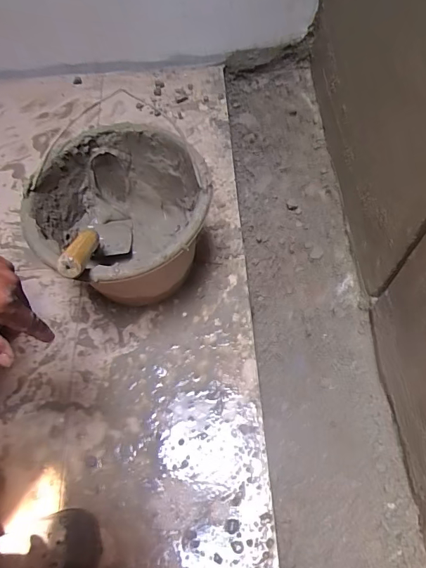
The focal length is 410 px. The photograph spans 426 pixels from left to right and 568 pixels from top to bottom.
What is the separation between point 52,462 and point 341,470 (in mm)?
438

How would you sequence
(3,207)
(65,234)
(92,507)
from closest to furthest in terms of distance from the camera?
(92,507)
(65,234)
(3,207)

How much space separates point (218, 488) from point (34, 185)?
50.6 cm

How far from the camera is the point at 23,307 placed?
376 mm

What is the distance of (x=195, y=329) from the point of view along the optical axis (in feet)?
2.271

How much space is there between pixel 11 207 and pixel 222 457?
2.038ft

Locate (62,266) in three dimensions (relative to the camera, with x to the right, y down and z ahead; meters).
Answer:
(-0.180, -0.021, 0.491)

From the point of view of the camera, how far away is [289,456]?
64.4 centimetres

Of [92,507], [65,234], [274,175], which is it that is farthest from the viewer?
[274,175]

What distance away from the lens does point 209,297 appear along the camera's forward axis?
0.722 metres

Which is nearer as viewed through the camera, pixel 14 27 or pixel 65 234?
pixel 65 234

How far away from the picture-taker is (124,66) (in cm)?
96.2

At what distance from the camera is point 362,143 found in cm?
73.8

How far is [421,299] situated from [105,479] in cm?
51.2

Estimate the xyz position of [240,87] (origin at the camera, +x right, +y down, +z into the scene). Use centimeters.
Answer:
(6.9, -49.2, 102.9)

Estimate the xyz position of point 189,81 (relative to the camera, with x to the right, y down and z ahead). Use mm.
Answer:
(-55, -469, 954)

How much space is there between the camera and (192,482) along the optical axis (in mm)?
580

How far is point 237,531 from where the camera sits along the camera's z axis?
1.817 ft

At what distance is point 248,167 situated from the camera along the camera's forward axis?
0.928 metres

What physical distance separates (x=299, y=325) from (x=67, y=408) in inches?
16.62

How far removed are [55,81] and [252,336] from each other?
76.5 centimetres

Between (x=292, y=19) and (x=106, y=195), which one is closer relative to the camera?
(x=106, y=195)

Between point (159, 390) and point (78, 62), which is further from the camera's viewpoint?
point (78, 62)
